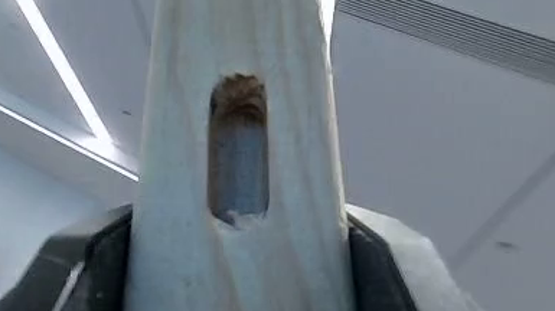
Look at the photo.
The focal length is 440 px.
Give me the width of the mortise @ (238, 138), please. (Unit: inches)
0.5

